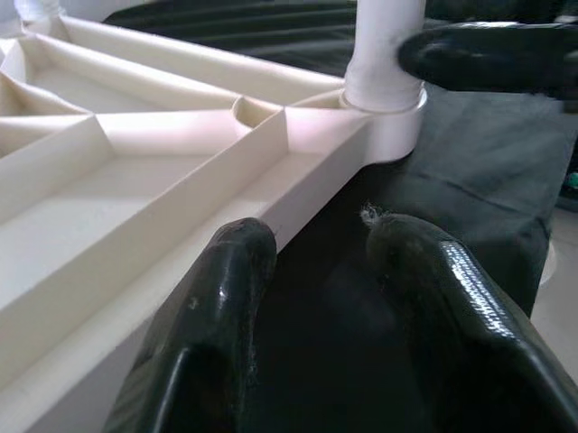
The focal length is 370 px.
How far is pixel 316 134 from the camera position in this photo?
0.768 feet

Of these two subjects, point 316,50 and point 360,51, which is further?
point 316,50

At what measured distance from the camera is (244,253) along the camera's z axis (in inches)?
3.03

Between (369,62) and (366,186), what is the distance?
76mm

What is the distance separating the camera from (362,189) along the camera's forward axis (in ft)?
0.792

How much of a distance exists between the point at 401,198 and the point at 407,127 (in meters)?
0.048

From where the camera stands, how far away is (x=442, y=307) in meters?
0.063

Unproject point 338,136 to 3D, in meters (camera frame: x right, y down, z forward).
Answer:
(0.029, -0.050, 0.229)

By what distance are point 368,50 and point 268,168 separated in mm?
90

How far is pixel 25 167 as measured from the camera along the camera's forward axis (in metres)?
0.225

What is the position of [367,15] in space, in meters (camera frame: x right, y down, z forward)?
(0.042, -0.110, 0.200)

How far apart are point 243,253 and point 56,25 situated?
0.499 m

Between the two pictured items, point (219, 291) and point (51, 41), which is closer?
point (219, 291)

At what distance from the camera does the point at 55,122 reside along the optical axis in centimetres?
25.3

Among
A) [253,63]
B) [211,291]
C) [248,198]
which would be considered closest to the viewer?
[211,291]

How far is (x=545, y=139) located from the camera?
10.35 inches

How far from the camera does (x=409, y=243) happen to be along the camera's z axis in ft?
0.257

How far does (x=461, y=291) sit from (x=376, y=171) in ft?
0.652

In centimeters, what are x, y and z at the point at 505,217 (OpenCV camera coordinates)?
(12.6, 0.1, 21.4)

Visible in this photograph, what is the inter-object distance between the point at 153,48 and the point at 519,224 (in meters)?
0.360

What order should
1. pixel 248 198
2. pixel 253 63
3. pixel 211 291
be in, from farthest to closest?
pixel 253 63 > pixel 248 198 > pixel 211 291

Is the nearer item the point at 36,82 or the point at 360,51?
the point at 360,51

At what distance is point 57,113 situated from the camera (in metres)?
0.297
